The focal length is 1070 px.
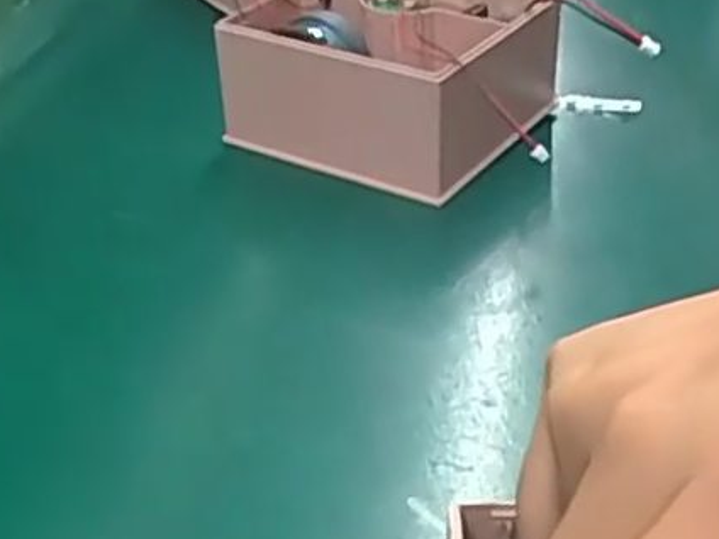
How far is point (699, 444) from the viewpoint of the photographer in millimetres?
137

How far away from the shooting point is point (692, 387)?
5.89 inches

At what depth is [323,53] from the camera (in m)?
0.387

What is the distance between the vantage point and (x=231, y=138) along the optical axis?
0.435m

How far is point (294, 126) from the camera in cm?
41.4

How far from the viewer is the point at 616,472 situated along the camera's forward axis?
14.4 cm

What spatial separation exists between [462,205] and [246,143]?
0.093m

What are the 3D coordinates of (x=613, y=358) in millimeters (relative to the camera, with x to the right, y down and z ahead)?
(40, 14, 167)

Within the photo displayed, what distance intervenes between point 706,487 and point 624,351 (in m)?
0.039

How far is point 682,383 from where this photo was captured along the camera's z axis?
151 millimetres

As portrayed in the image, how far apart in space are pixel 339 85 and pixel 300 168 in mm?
47

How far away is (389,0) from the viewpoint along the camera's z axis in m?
0.471

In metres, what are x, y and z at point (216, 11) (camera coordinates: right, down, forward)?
(-0.074, -0.135, 0.573)

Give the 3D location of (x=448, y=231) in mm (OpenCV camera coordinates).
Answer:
(34, -14, 403)

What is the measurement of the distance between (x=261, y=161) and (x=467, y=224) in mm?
86

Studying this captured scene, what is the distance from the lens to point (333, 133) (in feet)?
1.320

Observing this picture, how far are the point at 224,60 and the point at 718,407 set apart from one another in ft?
1.010

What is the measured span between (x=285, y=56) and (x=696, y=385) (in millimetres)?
276
